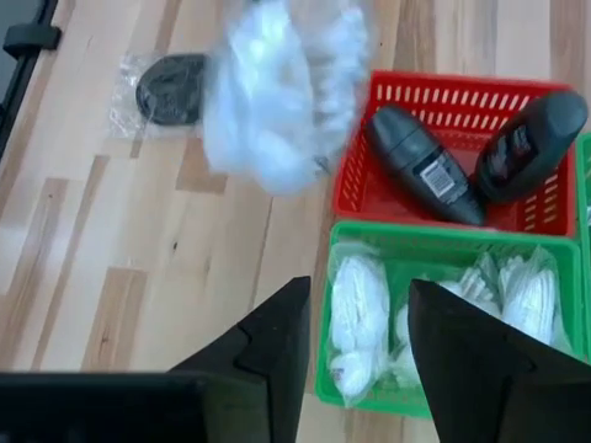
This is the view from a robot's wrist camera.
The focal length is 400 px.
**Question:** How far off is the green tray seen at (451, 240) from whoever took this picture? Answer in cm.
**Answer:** 25 centimeters

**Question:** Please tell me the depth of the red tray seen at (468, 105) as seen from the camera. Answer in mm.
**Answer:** 292 millimeters

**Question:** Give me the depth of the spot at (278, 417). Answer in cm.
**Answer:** 7 centimeters

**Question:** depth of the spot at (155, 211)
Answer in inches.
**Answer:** 14 inches

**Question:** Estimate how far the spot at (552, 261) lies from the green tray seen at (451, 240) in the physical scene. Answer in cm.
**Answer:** 6 centimeters

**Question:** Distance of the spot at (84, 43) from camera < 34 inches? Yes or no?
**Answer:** yes

